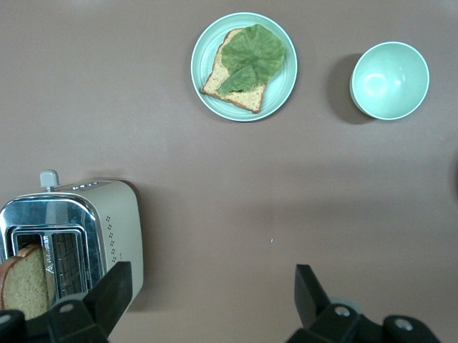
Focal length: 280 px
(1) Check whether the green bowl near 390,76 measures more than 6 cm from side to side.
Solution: Yes.
